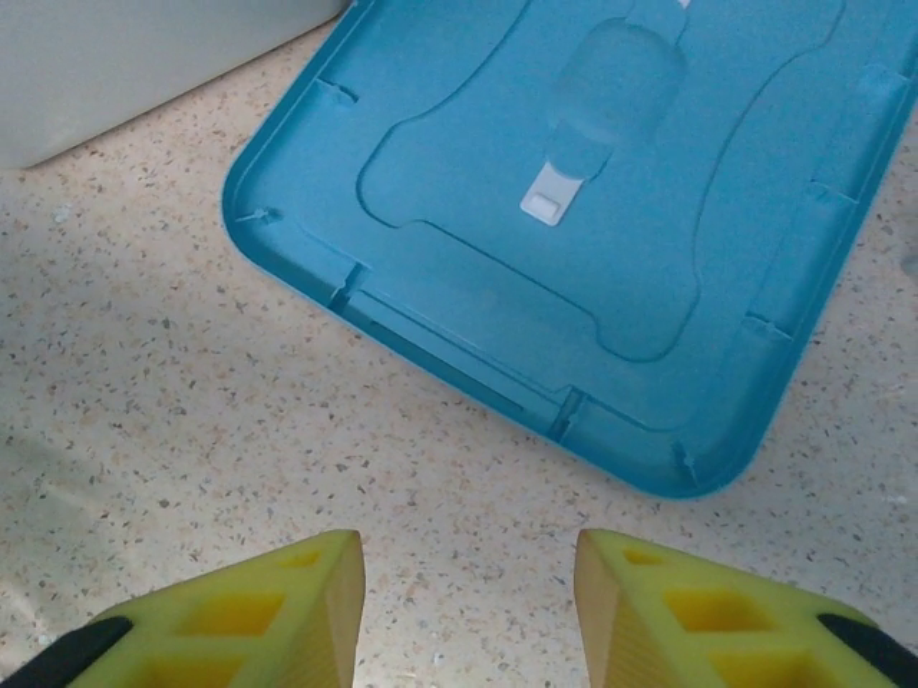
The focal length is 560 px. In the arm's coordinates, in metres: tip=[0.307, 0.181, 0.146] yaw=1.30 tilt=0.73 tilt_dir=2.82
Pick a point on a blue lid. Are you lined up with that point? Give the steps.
Blue lid: at (603, 215)
Going straight down, the gripper lands at: (451, 527)
Error right in the image ~ 0.067 m
Error up in the image ~ 0.133 m
Image right, in the arm's axes = (cos(yaw), sin(yaw)) = (cos(1.30), sin(1.30)) = (0.267, 0.964)
Image up, in the arm's axes = (-sin(yaw), cos(yaw)) = (-0.964, 0.267)
Move = error right * image right + error up * image up = 0.067 * (0.267, 0.964) + 0.133 * (-0.964, 0.267) = (-0.110, 0.100) m
Target = tip + move = (0.307, 0.181) + (-0.110, 0.100) = (0.197, 0.281) m
Distance to move = sqrt((-0.110)**2 + 0.100**2) = 0.149 m
Lined up (within 0.02 m)? 0.149 >= 0.02, so no
